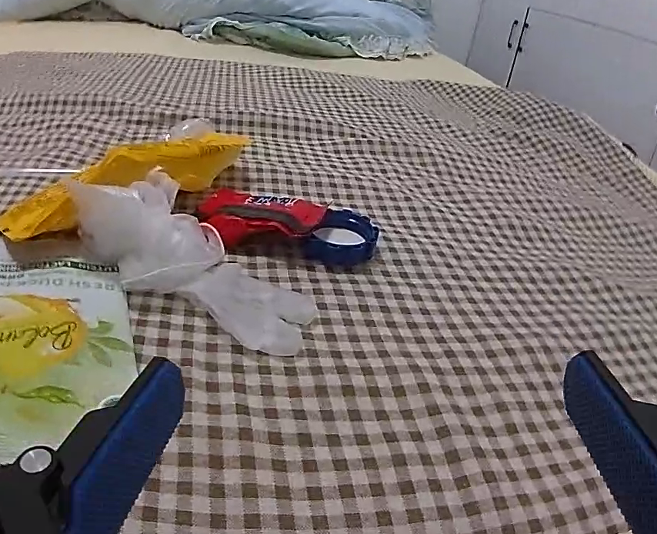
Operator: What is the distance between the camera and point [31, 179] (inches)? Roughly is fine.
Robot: 13
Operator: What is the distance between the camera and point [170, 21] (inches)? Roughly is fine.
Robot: 41
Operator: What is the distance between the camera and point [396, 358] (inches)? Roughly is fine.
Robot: 10
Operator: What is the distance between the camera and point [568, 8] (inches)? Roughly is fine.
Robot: 52
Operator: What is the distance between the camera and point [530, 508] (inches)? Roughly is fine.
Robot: 7
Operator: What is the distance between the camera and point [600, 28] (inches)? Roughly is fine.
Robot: 46
